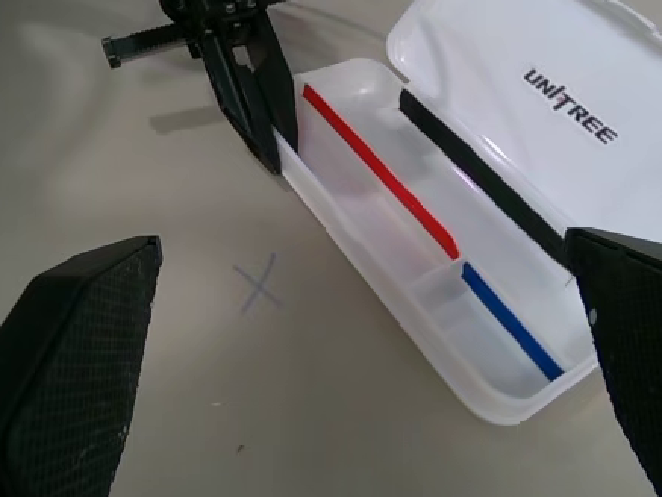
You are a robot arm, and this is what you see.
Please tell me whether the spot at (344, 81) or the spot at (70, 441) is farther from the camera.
the spot at (344, 81)
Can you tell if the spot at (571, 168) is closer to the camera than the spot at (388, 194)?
yes
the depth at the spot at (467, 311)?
25.6 centimeters
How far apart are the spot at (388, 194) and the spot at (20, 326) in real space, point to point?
23.4 centimeters
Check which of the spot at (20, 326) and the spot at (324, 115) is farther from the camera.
the spot at (324, 115)
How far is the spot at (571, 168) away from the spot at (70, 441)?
23.0 centimeters
